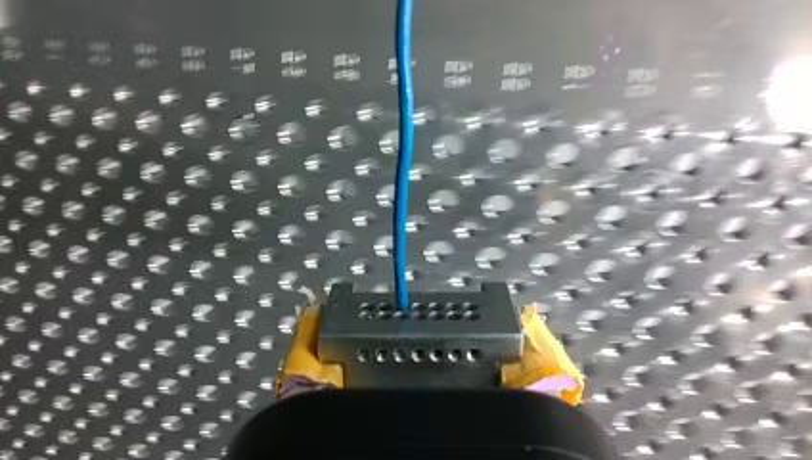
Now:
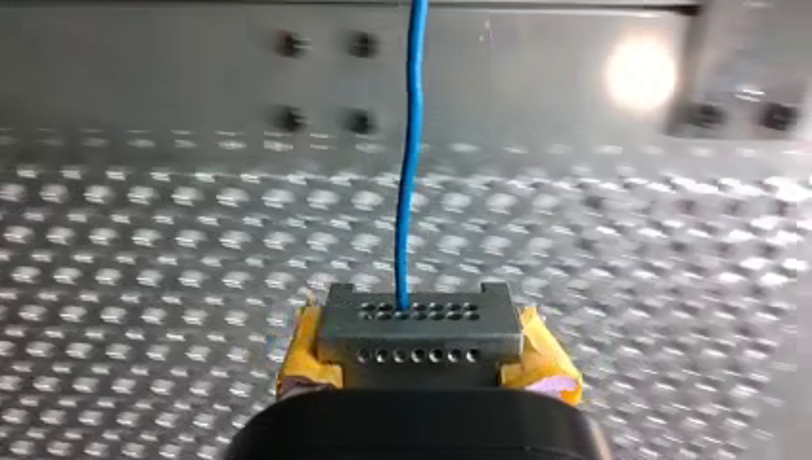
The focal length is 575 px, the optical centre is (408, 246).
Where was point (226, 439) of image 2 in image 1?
out of view
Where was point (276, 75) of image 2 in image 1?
out of view
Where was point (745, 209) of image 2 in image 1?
out of view
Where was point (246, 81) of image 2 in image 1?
out of view
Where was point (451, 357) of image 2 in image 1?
moved
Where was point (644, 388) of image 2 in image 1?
out of view
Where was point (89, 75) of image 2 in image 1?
out of view
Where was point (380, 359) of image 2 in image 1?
moved
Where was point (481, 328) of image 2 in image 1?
moved
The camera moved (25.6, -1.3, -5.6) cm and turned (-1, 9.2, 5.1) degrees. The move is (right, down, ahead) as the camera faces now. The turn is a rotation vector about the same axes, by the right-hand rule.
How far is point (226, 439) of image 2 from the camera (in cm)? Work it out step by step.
In image 1: out of view, so can't triangulate
Depth ≈ 30.1 cm
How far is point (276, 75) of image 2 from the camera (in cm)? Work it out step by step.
In image 1: out of view, so can't triangulate
Depth ≈ 23.8 cm
